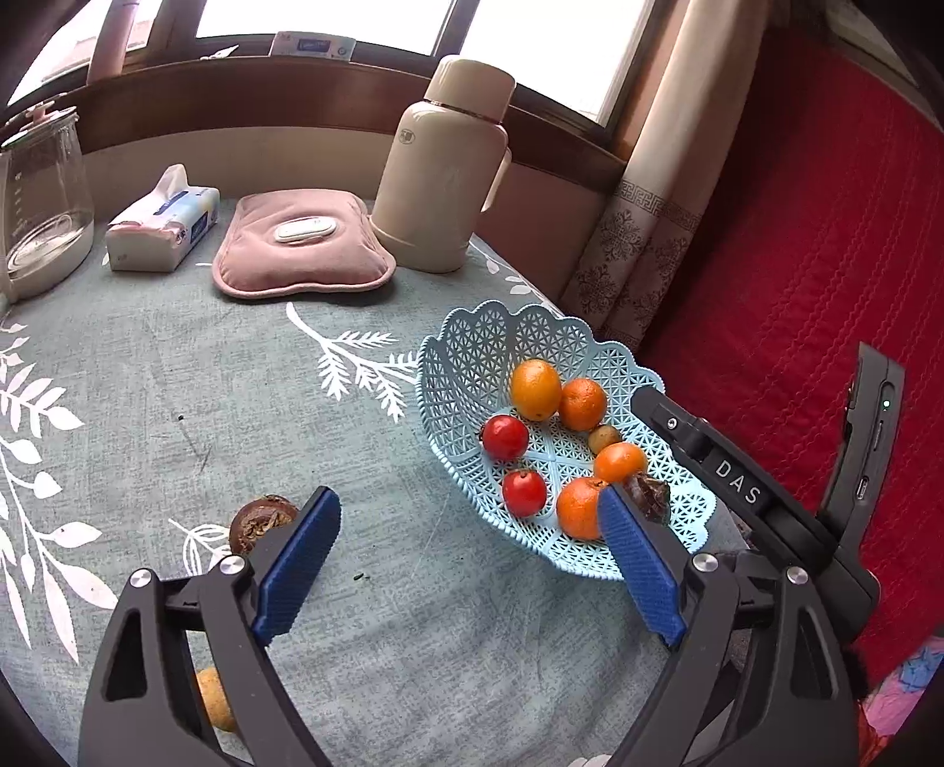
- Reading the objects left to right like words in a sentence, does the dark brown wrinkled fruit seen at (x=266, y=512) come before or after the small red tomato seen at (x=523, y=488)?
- before
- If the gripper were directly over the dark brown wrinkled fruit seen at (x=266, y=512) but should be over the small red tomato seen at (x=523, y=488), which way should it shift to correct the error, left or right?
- right
